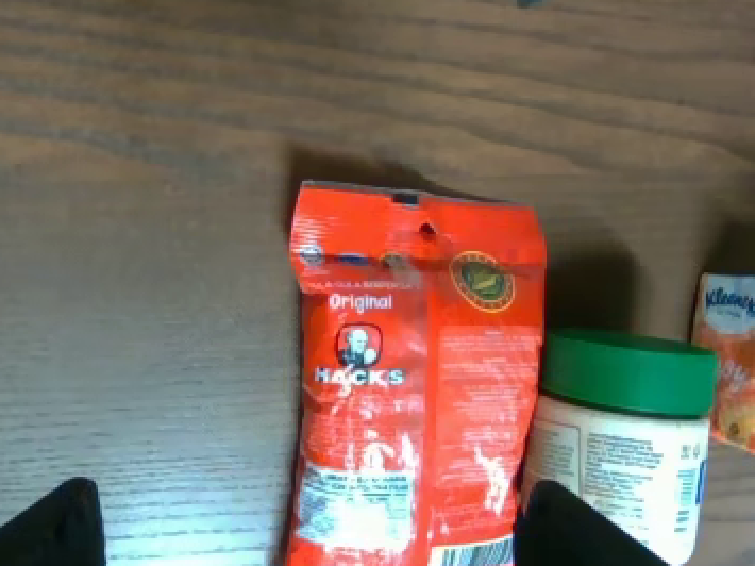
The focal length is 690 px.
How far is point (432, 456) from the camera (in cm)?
26.2
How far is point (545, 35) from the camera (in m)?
0.298
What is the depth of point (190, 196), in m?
0.268
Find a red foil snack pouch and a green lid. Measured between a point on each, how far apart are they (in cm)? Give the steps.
Red foil snack pouch: at (420, 264), depth ~ 26.4 cm
Green lid: at (619, 371), depth ~ 25.5 cm
Gap across the image ~ 8.3 cm
Depth gap = 26.4 - 25.5 = 0.9 cm
Straight-line distance = sqrt(gap across the image**2 + depth gap**2) = sqrt(8.3**2 + 0.9**2) = 8.3 cm
